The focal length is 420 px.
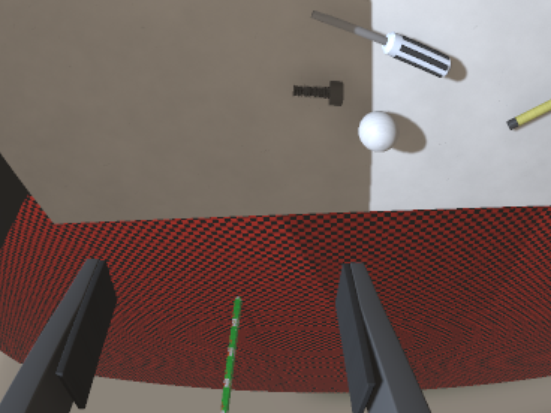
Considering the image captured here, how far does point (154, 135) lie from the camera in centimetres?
43.2

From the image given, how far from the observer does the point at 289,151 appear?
1.444 feet

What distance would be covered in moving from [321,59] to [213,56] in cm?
9.5

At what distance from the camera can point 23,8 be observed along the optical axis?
0.31m

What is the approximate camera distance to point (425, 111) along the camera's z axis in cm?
38.5

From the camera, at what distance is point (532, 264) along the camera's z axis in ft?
7.20

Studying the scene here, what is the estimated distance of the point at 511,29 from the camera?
0.30m

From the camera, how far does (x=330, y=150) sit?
434mm

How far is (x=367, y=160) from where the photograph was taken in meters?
0.44

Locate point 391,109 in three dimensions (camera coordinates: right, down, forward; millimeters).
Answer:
(112, -93, 388)

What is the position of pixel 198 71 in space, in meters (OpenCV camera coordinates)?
(-0.070, -0.125, 0.368)
